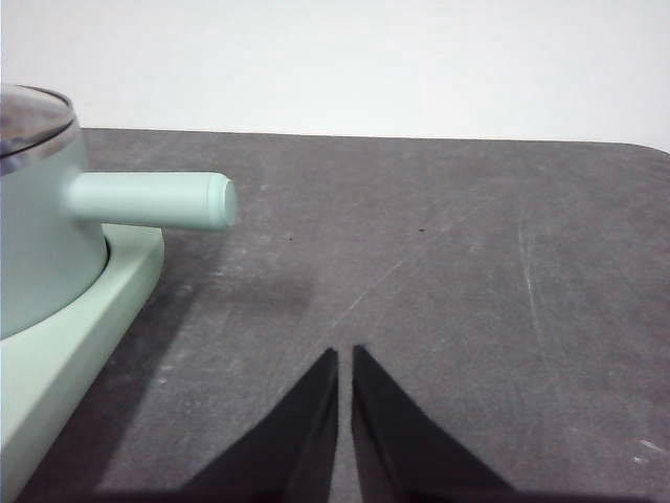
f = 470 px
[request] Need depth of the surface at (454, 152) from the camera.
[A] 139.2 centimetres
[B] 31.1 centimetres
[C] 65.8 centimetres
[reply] [C] 65.8 centimetres
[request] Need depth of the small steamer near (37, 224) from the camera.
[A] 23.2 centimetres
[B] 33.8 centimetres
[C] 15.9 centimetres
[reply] [A] 23.2 centimetres
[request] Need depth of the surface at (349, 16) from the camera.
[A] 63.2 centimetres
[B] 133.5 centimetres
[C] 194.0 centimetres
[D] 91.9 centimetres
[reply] [A] 63.2 centimetres
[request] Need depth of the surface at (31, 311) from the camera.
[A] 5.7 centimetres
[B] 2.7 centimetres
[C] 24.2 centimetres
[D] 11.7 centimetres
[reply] [C] 24.2 centimetres
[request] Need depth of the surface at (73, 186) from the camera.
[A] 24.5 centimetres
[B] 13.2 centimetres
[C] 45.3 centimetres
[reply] [A] 24.5 centimetres
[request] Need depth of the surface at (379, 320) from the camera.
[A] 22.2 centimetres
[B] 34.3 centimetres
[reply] [B] 34.3 centimetres
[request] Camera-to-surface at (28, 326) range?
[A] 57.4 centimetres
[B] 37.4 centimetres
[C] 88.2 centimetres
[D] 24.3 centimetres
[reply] [D] 24.3 centimetres
